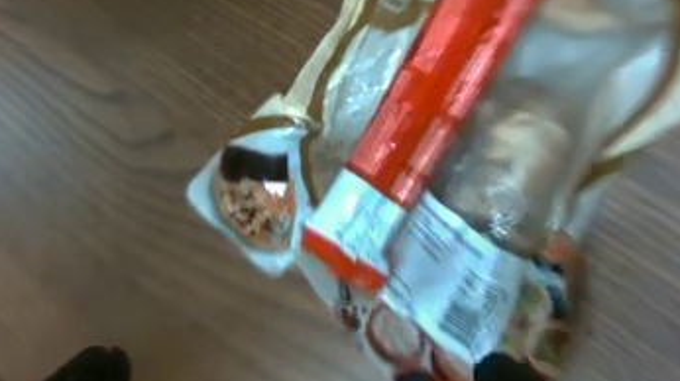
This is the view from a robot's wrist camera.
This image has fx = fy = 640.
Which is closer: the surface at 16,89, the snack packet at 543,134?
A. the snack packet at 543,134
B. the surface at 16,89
A. the snack packet at 543,134
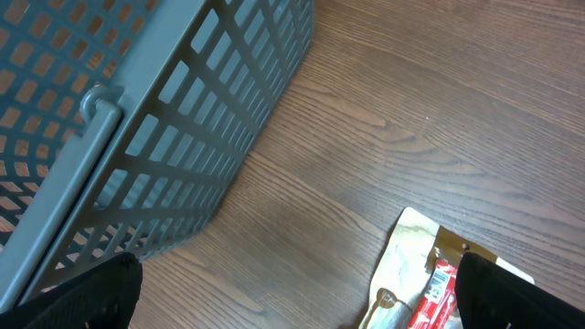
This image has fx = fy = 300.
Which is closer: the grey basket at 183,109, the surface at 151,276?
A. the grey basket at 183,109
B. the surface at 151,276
A. the grey basket at 183,109
